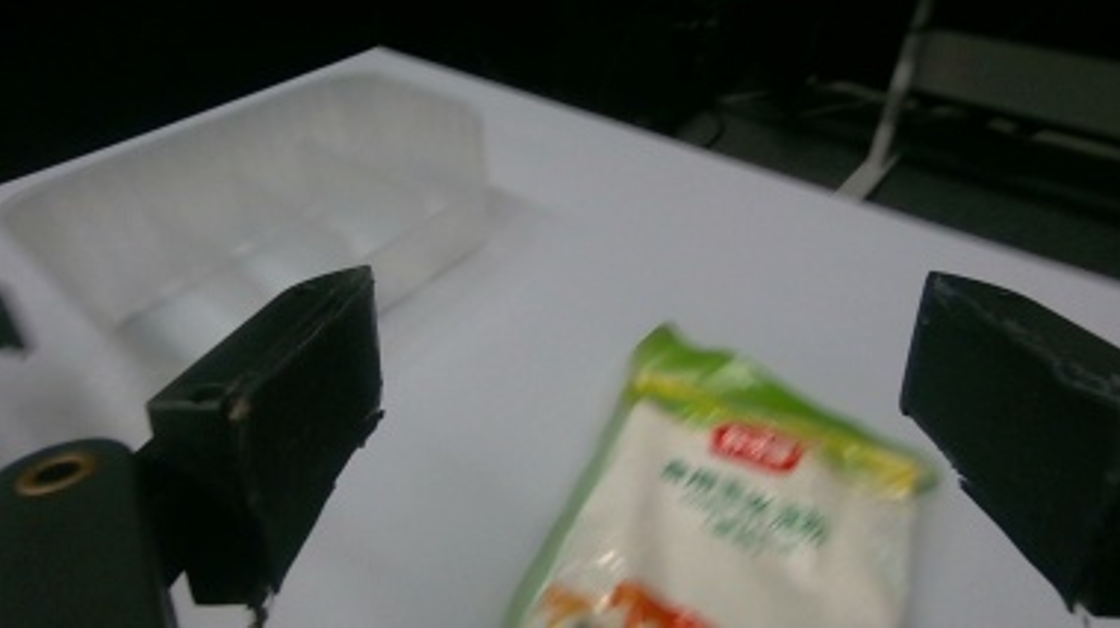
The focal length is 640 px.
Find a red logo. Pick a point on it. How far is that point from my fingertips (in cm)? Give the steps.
Where the fingertips would meet: at (627, 311), depth ≈ 11.2 cm
Red logo: at (753, 443), depth ≈ 29.0 cm
Ahead = object depth − fingertip depth = 29.0 − 11.2 = 17.8 cm
Right of the fingertips ≈ 7.1 cm
Down from the fingertips ≈ 7.1 cm
Total distance = √(ahead² + right² + down²) = √(17.8² + 7.1² + 7.1²) = 20.4 cm
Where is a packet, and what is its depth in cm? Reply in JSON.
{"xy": [741, 514], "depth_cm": 26.2}
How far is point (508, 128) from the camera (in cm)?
59.2
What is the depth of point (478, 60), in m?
1.84
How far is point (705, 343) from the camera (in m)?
0.37
